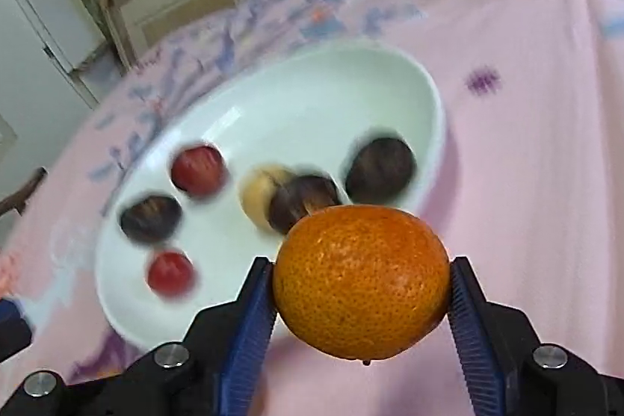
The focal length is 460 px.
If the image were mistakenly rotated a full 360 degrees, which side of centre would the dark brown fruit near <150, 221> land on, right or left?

Left.

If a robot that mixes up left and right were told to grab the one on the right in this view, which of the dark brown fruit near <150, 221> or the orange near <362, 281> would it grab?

The dark brown fruit.

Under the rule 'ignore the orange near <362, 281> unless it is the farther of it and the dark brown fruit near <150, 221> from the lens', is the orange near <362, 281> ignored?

Yes.

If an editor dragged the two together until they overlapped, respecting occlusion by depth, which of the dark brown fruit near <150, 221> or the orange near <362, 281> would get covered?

The dark brown fruit.

